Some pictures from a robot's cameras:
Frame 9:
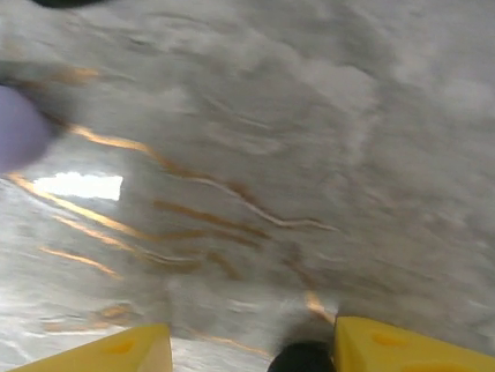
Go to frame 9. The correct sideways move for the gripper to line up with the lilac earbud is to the left.
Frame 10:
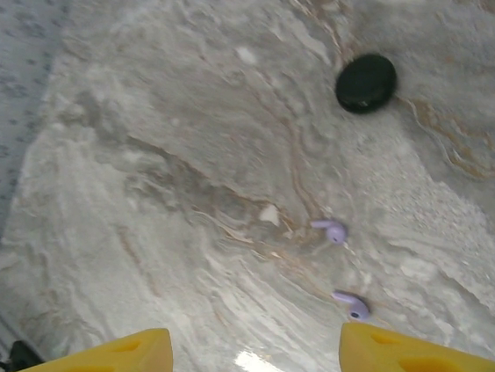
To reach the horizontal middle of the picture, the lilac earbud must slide left.
